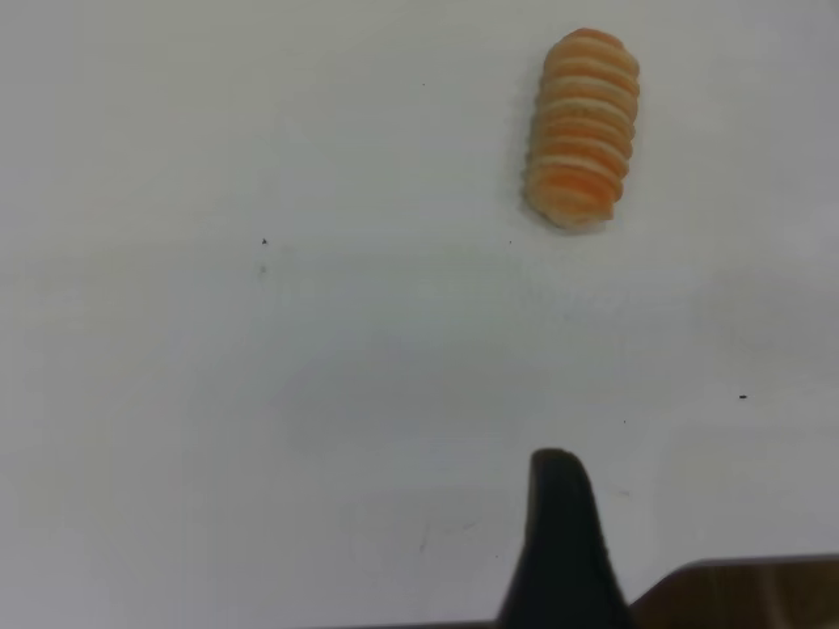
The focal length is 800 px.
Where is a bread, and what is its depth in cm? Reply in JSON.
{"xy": [586, 104], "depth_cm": 50.3}
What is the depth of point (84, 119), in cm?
54.9
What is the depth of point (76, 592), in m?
0.41
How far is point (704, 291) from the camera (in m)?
0.49
